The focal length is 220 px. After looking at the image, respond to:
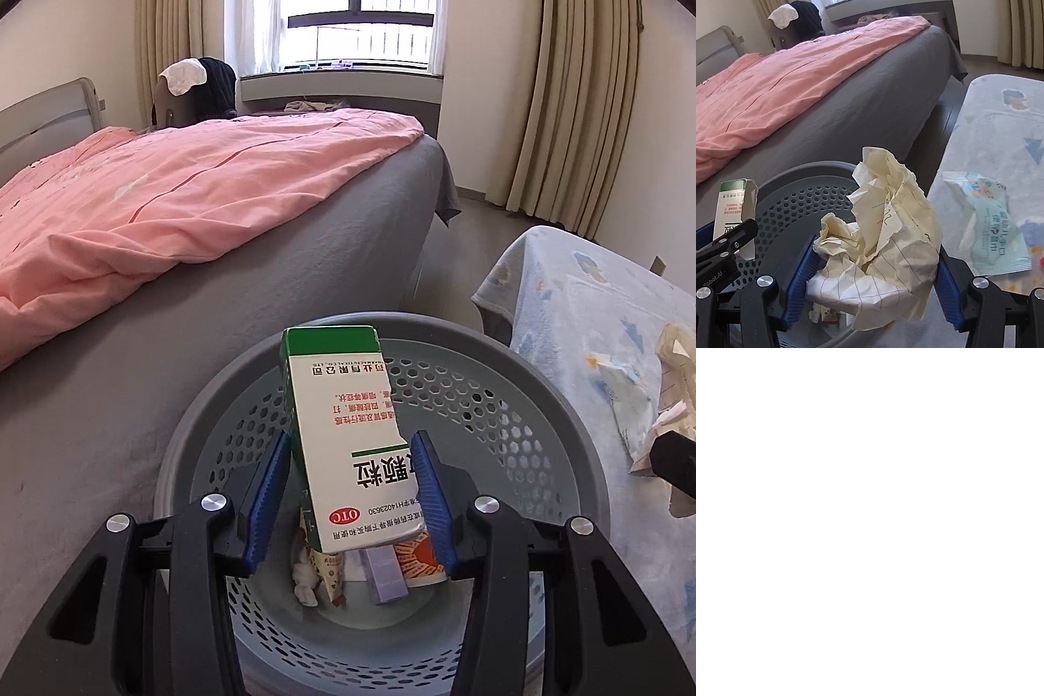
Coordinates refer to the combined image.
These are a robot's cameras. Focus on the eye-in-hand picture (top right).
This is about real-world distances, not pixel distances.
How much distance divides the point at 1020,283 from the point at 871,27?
99.7cm

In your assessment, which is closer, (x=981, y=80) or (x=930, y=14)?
(x=981, y=80)

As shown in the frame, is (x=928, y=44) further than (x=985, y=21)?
No

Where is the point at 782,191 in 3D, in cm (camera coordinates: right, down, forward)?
(-13.5, 2.6, 32.3)

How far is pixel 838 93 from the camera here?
1.540ft

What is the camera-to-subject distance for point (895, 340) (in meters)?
0.141

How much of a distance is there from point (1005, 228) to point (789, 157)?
1.104ft

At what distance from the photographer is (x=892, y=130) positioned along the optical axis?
0.581m

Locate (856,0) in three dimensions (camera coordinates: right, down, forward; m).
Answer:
(-0.156, -1.858, 1.814)

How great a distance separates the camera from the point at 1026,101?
31.8cm

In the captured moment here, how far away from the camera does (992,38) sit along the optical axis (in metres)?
1.383

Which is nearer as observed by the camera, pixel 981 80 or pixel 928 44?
pixel 981 80

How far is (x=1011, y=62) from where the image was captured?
52.56 inches

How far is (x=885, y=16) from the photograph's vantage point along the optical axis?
5.942 ft

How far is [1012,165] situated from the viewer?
23.4 centimetres

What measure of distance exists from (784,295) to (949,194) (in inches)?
8.05

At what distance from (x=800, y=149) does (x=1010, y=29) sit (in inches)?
69.55
